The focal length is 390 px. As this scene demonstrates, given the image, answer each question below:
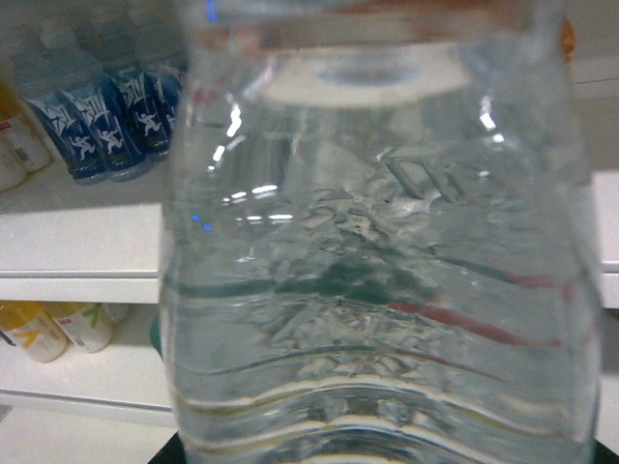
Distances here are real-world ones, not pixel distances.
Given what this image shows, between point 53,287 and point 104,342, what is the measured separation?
0.357 m

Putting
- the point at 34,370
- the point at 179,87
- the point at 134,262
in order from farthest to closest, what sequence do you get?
the point at 34,370 > the point at 179,87 > the point at 134,262

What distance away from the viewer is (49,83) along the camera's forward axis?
535 mm

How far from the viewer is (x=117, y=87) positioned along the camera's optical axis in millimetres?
563

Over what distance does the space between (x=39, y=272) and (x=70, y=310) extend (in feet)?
0.910

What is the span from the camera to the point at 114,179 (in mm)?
608

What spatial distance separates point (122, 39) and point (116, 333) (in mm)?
539

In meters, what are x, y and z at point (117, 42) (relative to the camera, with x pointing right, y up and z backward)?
(-0.278, 0.280, -0.532)

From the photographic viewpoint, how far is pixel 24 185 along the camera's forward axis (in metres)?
0.691

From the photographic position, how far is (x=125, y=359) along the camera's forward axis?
0.712 m

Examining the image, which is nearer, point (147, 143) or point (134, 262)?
point (134, 262)

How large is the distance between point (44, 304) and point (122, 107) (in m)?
0.373

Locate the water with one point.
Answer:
(383, 242)

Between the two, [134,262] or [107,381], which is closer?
[134,262]

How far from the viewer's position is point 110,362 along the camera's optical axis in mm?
714

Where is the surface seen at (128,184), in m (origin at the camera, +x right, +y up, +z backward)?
(-0.293, 0.091, -0.595)

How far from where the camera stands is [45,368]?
732 mm

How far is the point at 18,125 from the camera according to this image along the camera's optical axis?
0.700 meters
